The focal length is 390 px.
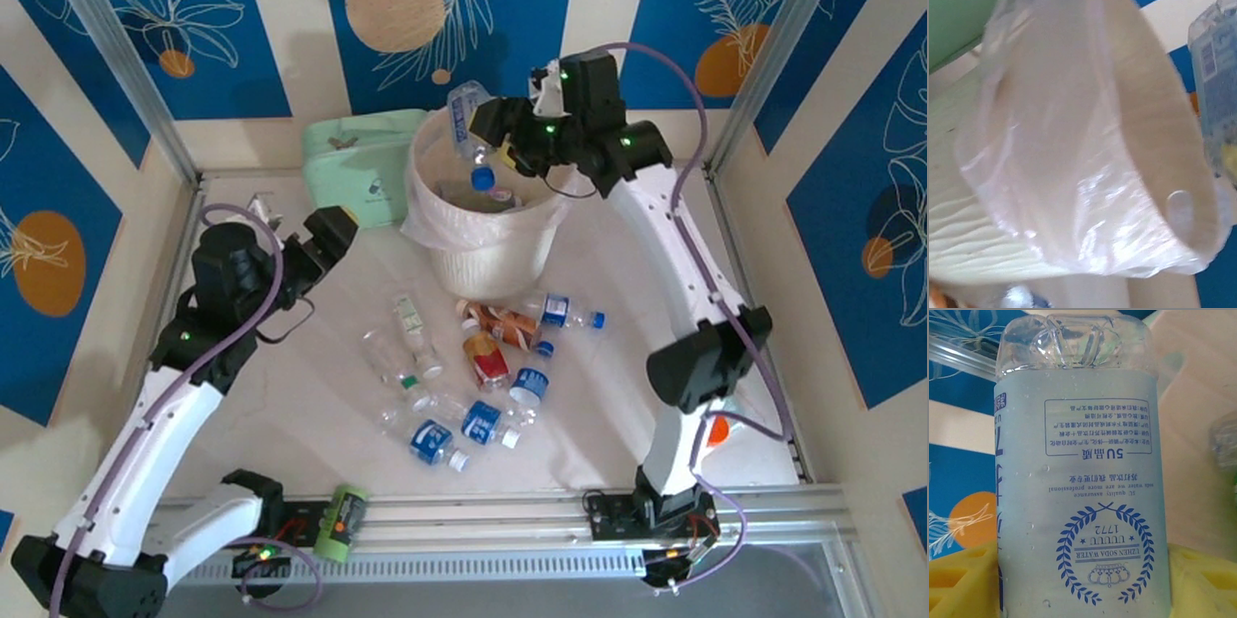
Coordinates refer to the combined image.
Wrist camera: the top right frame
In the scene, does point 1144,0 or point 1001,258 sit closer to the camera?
point 1001,258

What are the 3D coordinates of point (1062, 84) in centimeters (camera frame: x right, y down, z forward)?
(-1.3, -4.4, 24.7)

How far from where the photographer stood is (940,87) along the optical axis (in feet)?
1.775

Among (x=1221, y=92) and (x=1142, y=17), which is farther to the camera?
(x=1142, y=17)

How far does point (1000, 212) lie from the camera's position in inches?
10.42

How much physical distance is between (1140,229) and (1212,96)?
11.3cm

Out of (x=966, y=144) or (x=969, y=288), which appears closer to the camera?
(x=966, y=144)

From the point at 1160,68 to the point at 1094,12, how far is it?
214 millimetres

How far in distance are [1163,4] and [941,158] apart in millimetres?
450

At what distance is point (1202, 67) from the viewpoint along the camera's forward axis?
11.89 inches

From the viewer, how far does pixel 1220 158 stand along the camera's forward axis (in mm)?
286

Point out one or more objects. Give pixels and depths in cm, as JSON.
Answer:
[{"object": "translucent bag", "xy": [1039, 162], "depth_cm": 25.2}]

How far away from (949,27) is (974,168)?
201 mm

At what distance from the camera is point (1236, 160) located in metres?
0.276

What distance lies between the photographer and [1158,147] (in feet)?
1.576

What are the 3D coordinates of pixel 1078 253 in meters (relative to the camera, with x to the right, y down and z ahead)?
(-0.003, 0.067, 0.265)

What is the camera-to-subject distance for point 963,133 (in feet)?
0.893

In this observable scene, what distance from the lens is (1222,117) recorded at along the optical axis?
28.1 centimetres
